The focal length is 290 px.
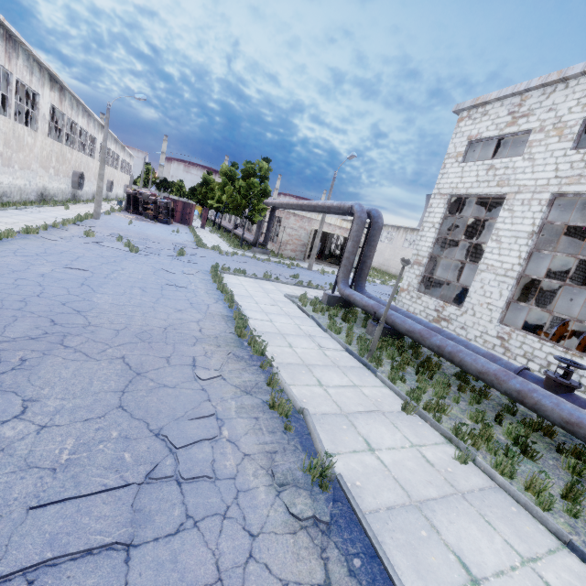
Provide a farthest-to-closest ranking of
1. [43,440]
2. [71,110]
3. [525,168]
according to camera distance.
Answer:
1. [71,110]
2. [525,168]
3. [43,440]

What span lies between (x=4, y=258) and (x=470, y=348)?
608 inches

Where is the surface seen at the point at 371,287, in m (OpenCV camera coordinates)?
(7.30, -0.55, 27.31)

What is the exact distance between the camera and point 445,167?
1516 cm

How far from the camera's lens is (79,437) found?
391cm

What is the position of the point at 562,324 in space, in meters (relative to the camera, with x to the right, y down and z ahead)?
(11.68, 1.37, 12.69)

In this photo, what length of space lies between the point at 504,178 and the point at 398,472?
1301 cm

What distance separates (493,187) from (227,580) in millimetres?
15463

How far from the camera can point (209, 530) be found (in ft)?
10.5

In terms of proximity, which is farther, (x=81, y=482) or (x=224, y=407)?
(x=224, y=407)

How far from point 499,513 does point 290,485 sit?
3.32m

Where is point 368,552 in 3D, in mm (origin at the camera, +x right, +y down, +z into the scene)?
(878, 3018, 3406)

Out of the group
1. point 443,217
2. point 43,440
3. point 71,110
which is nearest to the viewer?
point 43,440

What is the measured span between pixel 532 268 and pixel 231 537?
968 inches

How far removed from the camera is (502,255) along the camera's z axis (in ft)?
39.3

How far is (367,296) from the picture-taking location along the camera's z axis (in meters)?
14.0

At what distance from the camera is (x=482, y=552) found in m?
3.78

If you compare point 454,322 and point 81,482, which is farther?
point 454,322

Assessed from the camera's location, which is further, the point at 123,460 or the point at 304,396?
the point at 304,396

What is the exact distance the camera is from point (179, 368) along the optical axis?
609 cm

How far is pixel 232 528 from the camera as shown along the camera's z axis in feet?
10.7

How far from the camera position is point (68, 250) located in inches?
503

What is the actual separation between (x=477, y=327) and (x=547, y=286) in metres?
14.1
